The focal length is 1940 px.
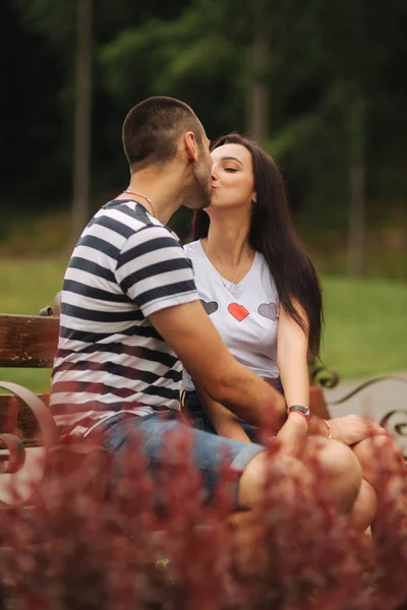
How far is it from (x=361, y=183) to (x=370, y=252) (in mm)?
2070

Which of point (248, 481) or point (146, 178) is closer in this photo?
point (248, 481)

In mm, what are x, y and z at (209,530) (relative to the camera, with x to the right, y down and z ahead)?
(11, 428, 3686)

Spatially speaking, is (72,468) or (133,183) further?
(133,183)

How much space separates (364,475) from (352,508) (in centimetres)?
66

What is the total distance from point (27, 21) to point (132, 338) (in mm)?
66389

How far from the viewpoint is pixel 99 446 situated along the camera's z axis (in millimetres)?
4840

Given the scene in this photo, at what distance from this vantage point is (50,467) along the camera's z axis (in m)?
3.88

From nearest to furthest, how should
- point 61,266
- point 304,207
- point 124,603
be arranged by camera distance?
point 124,603 → point 61,266 → point 304,207

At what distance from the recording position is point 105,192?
6965 cm

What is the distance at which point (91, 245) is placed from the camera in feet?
18.3

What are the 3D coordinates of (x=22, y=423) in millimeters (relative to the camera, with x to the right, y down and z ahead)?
(-639, 419, 6869)

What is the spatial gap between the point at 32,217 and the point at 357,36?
48.0 feet

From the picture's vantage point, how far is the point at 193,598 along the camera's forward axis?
3.59 meters

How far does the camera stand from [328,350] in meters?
26.6

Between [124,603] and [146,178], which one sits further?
[146,178]

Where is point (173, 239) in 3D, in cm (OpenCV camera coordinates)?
(-9, -19, 556)

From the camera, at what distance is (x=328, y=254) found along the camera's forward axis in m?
57.8

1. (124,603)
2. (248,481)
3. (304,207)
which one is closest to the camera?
(124,603)

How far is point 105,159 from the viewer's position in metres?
73.2

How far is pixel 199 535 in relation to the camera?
3.66 metres

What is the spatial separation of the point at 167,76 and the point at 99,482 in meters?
56.3

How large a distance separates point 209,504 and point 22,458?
2.29 feet
